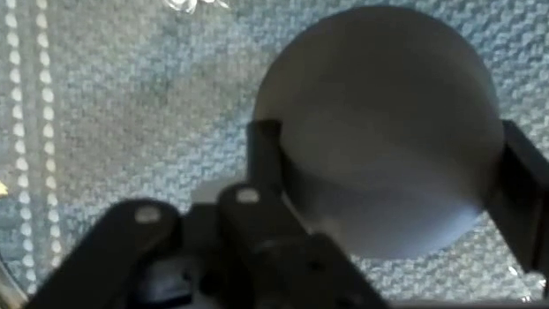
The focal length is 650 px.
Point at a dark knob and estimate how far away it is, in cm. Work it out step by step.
Position in the image: (381, 125)
Edges: (331, 16), (446, 247)
Size in pixels = √((446 − 331)² + (247 − 16)²) = 258 px
Real size ≈ 6.2 cm
Depth = focal length × real size ÷ size in pixels = 650 × 6.2 ÷ 258 = 15.6 cm
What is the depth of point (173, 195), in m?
0.20
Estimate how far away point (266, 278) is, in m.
0.10
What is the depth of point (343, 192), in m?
0.15
